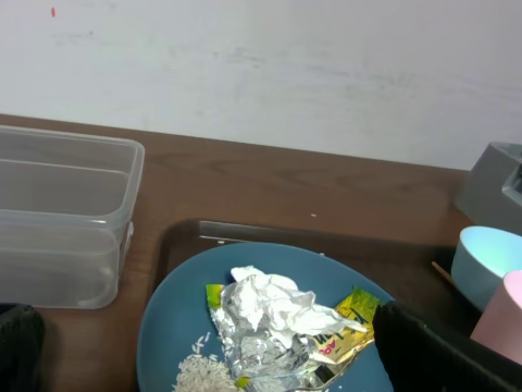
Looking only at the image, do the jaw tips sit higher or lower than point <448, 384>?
higher
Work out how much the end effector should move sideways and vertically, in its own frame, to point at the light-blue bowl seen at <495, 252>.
315 millimeters right, 152 millimeters down
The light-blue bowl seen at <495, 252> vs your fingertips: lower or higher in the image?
higher
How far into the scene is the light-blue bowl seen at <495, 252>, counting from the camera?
385 millimeters
